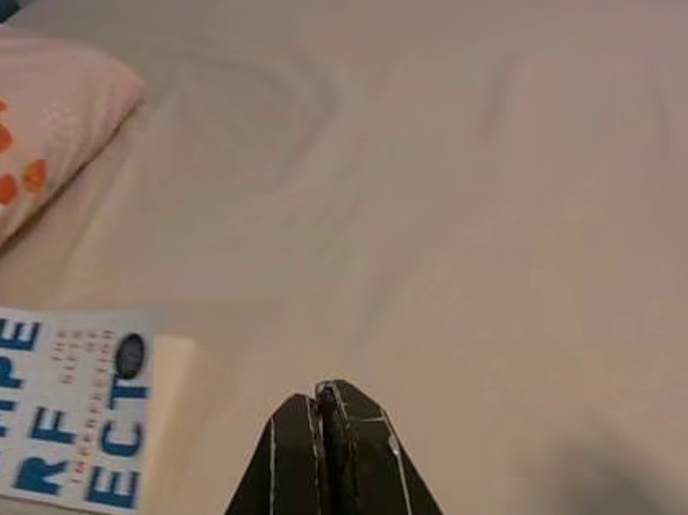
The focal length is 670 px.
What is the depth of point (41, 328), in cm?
52.0
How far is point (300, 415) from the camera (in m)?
0.095
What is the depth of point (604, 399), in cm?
43.9
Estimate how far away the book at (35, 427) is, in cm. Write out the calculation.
Actual size ≈ 14.1 cm
Edge pixels: (23, 499), (57, 313)
Size in pixels = √((57 - 23)² + (499 - 313)²) = 189 px
Depth = focal length × actual size / size in pixels = 670 × 14.1 / 189 = 50.0 cm
